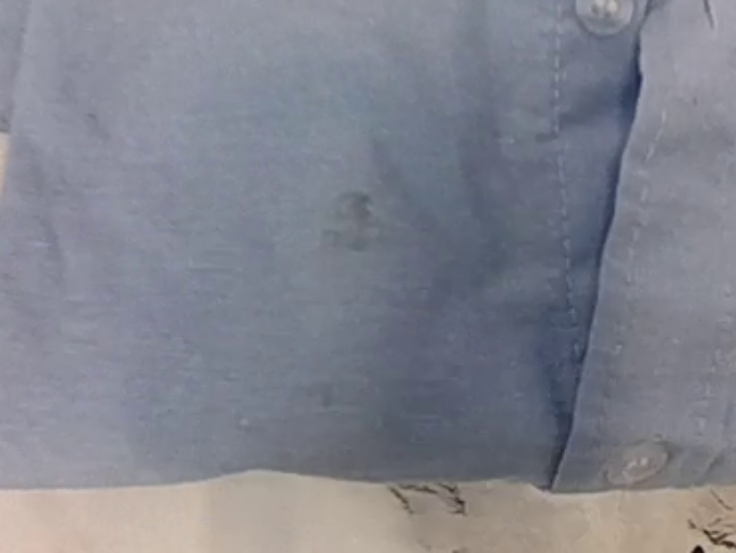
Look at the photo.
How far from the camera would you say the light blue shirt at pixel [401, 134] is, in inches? Somewhere near 4.8 inches.
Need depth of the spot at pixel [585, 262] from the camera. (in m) About 0.118 meters.
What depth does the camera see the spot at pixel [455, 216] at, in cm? Depth: 12.1 centimeters.
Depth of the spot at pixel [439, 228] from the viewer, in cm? Approximately 12.0 centimeters.
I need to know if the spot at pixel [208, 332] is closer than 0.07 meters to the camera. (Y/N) N
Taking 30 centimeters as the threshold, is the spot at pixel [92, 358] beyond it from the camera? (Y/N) N
